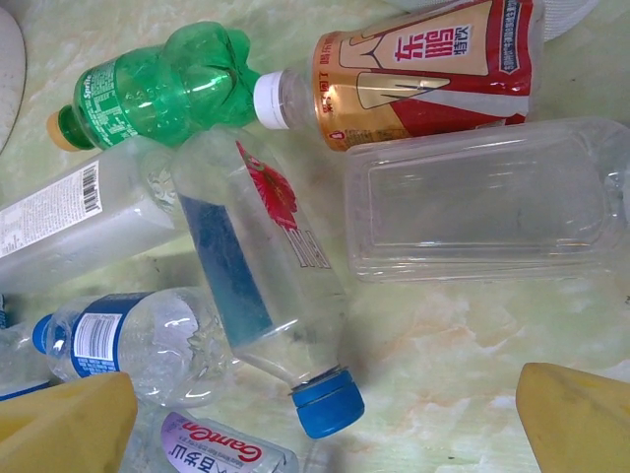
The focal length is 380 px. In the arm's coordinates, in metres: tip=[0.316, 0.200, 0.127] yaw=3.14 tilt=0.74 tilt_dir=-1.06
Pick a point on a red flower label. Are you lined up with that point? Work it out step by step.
Red flower label: at (274, 189)
Spot straight below the gripper: (416, 346)
Gap right in the picture ≈ -0.057 m
Gap up in the picture ≈ 0.080 m
Picture right, in the arm's axes = (cos(yaw), sin(yaw)) = (cos(3.14), sin(3.14)) = (-1.000, 0.002)
Picture up, in the arm's axes = (-sin(yaw), cos(yaw)) = (-0.002, -1.000)
Move = gap right × picture right + gap up × picture up = -0.057 × (-1.000, 0.002) + 0.080 × (-0.002, -1.000) = (0.057, -0.080) m
Target = tip + move = (0.316, 0.200) + (0.057, -0.080) = (0.373, 0.120) m
Length of the move = √(0.057² + (-0.080)²) = 0.098 m
Lined up (within 0.02 m)? 0.098 ≥ 0.02, so no
